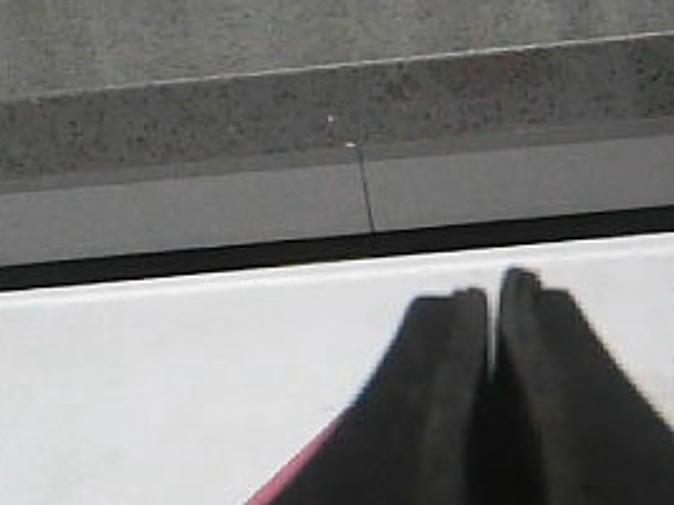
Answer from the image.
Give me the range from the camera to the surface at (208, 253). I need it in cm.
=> 59.8 cm
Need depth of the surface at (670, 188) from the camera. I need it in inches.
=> 21.5 in
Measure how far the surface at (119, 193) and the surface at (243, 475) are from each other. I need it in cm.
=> 17.8 cm
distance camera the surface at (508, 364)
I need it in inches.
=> 4.3 in
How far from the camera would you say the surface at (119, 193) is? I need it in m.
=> 0.584 m
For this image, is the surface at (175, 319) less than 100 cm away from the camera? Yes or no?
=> Yes
